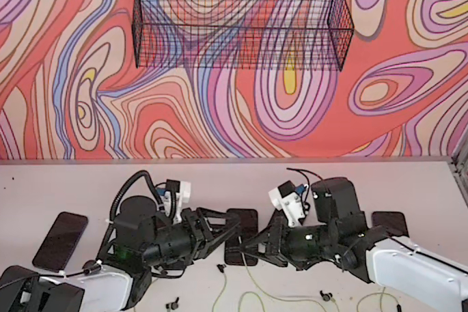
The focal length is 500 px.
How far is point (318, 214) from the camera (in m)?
0.777
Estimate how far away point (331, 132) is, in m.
1.205
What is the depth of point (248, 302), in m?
0.986
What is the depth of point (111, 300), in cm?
71.8
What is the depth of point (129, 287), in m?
0.724
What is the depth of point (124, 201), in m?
0.770
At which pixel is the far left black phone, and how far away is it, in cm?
(58, 246), 104.5 cm
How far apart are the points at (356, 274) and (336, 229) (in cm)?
7.1
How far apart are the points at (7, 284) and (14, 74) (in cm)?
68.6
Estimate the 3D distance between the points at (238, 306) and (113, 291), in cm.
36.4
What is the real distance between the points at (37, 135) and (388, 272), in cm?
88.8
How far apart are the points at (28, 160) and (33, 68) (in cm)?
27.3
